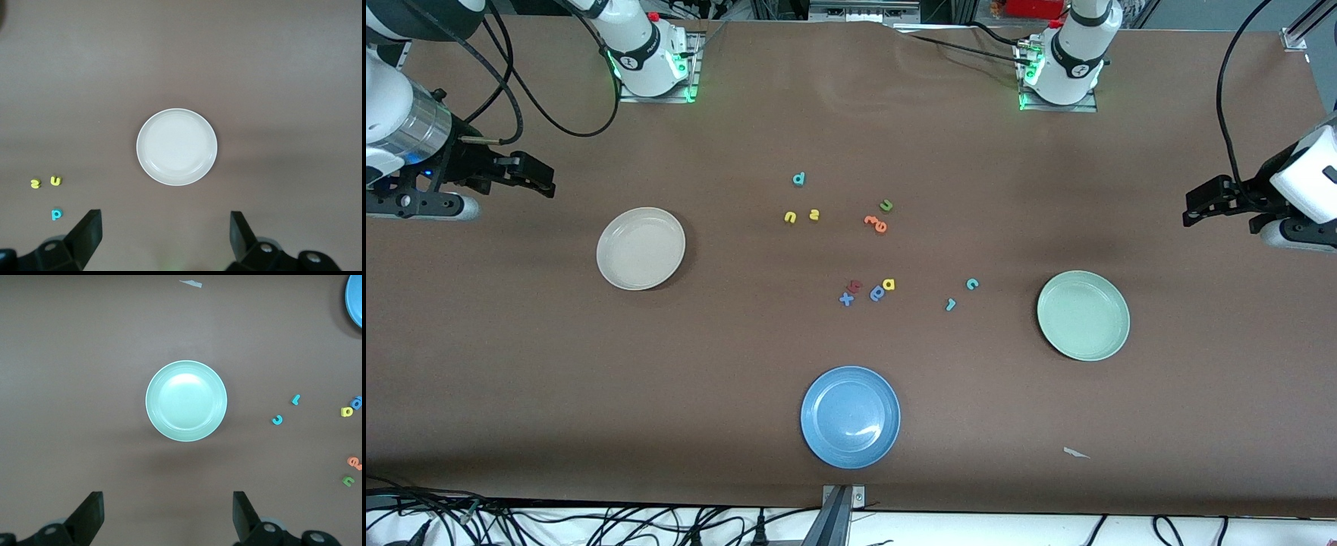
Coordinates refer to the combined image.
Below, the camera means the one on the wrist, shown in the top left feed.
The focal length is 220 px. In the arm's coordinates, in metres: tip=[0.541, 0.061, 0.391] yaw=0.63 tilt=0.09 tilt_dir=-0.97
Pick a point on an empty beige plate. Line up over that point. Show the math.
Empty beige plate: at (177, 147)
Where the gripper would land: (176, 127)
Gap right in the image ≈ 0.000 m
Gap up in the image ≈ -0.051 m
Image right, in the arm's axes = (cos(yaw), sin(yaw)) = (cos(0.63), sin(0.63)) = (0.808, 0.589)
Image up, in the arm's axes = (-sin(yaw), cos(yaw)) = (-0.589, 0.808)
Move = gap right × image right + gap up × image up = 0.000 × (0.808, 0.589) + (-0.051) × (-0.589, 0.808) = (0.030, -0.041) m
Goal = tip + move = (0.541, 0.061) + (0.030, -0.041) = (0.571, 0.020) m
Distance to move = √(0.030² + (-0.041)²) = 0.051 m
Lined up before the move (within 0.02 m)? 0.051 ≥ 0.02, so no
